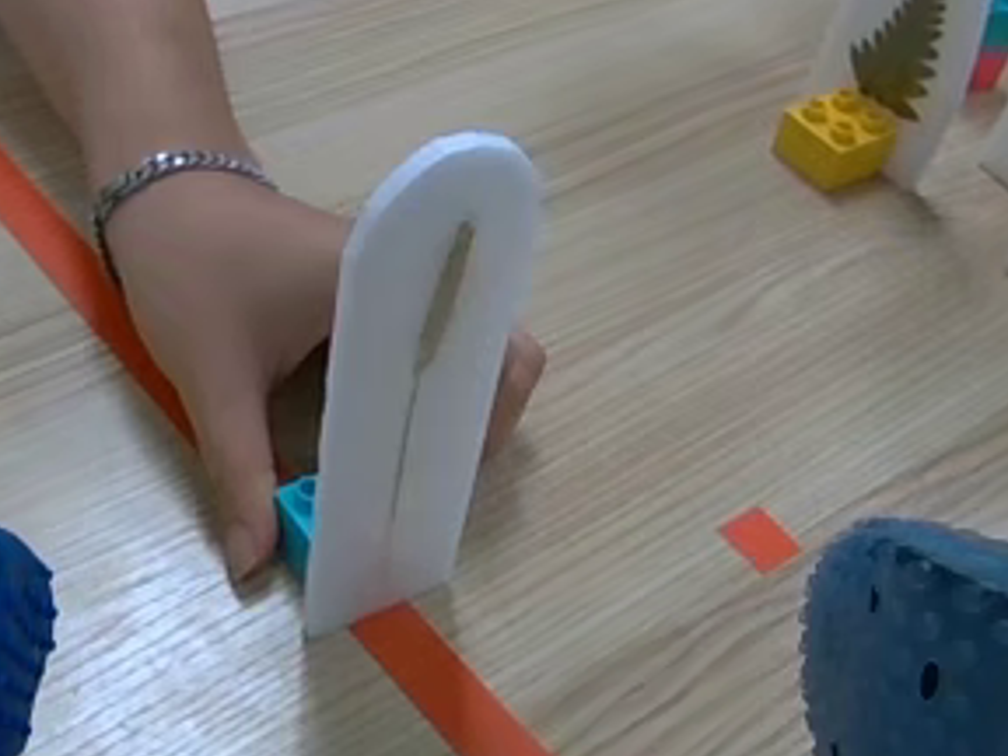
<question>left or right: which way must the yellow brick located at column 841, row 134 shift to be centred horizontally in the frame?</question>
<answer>Left.</answer>
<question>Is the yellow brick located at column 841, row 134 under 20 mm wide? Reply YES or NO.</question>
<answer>NO.</answer>
